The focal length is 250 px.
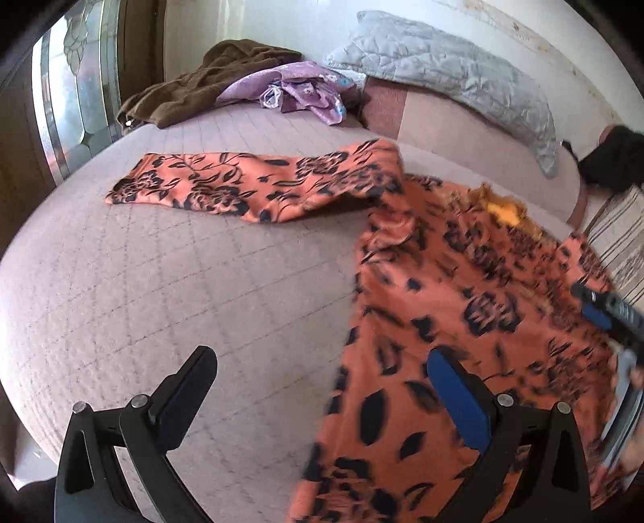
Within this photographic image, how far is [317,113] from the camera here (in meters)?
0.427

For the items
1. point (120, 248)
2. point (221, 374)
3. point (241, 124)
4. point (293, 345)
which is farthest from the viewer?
point (241, 124)

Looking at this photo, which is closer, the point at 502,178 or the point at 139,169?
the point at 139,169

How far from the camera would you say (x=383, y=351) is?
0.149m

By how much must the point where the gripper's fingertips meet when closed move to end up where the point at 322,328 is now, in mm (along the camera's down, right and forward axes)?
(0, 1, 29)

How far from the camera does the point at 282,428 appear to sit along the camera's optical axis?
0.375 feet

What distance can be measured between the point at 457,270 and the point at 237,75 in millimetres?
619

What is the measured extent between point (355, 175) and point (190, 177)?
196 mm

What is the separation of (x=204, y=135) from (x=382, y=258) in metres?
0.371

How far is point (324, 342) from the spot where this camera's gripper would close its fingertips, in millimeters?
25

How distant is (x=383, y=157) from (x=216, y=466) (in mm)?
277

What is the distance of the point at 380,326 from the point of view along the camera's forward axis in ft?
0.525

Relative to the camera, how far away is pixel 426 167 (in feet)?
1.295

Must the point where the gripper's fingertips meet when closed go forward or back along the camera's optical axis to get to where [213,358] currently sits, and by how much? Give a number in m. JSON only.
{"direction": "back", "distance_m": 0.031}

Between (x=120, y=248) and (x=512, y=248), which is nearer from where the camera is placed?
(x=120, y=248)

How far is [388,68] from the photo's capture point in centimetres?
37.3

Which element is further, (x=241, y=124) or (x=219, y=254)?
(x=241, y=124)

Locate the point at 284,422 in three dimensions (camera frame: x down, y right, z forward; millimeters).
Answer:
(80, -20, 117)

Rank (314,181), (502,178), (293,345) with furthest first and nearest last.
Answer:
(502,178)
(314,181)
(293,345)

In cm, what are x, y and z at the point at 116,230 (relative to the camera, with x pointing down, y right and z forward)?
(-4.5, -20.5, 18.3)

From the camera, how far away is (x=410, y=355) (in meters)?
0.150

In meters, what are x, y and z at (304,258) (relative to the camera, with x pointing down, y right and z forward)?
(-0.014, -0.013, 0.198)

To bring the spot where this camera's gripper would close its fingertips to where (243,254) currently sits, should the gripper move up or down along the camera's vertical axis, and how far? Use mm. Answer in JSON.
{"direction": "up", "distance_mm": 51}

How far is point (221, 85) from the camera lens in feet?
1.316

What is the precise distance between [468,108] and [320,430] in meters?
0.661

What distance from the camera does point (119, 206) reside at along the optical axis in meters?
0.207

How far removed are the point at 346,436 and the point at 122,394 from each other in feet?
0.444
